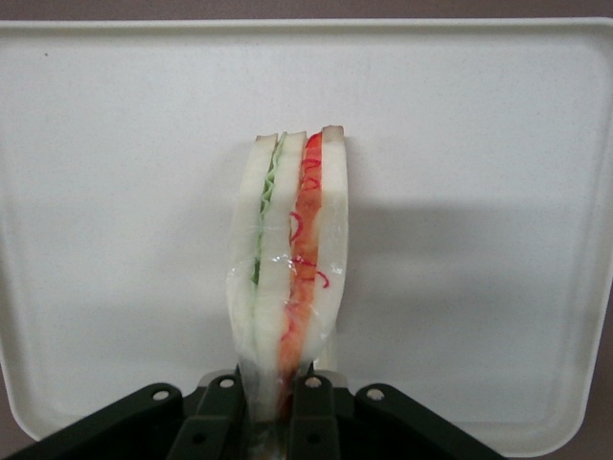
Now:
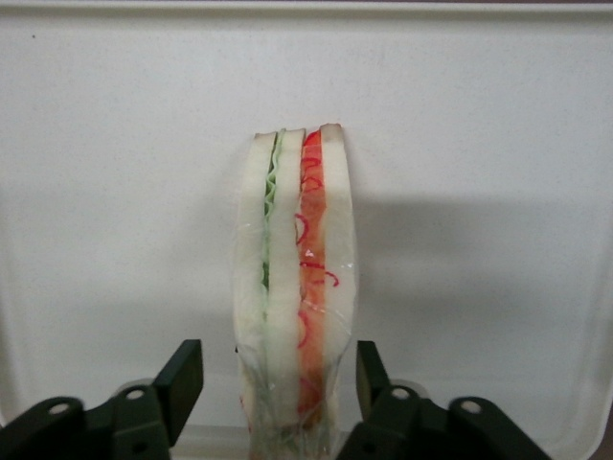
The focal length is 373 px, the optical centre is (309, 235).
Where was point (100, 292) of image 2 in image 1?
[108, 292]
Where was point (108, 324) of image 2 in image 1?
[116, 322]
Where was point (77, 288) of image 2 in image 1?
[86, 289]
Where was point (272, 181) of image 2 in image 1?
[271, 180]
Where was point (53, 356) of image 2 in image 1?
[63, 354]
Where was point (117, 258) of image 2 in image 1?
[124, 259]
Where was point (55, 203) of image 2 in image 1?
[65, 208]
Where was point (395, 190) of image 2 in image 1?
[383, 190]
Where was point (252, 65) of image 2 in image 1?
[248, 77]
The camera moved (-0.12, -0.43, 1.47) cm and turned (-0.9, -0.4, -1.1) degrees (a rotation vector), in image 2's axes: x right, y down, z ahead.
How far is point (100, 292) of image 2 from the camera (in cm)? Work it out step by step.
In image 1: (108, 292)
Lens distortion: small
With the camera's turn undone = (108, 292) rotated by (0.9, 0.4, 1.1) degrees = (111, 282)
Shift in x = 111 - 100 = 11 px
Pixels from centre = 111 - 309 = -198 px
Depth = (focal length * move right - pixels from centre * move ahead) / shift = (373 * (-0.12) - (-198) * 1.47) / 11 = (-44.76 - (-291.06)) / 11 = 246.3 / 11 = 22.4 cm
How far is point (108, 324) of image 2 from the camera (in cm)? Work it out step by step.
In image 1: (116, 322)
Lens distortion: small
With the camera's turn undone = (116, 322) rotated by (0.9, 0.4, 1.1) degrees = (118, 312)
Shift in y = 312 - 324 = -12 px
Pixels from centre = 312 - 235 = 77 px
Depth = (focal length * move down - pixels from centre * move ahead) / shift = (373 * (-0.43) - 77 * 1.47) / (-12) = (-160.39 - 113.19) / (-12) = -273.58 / (-12) = 22.8 cm
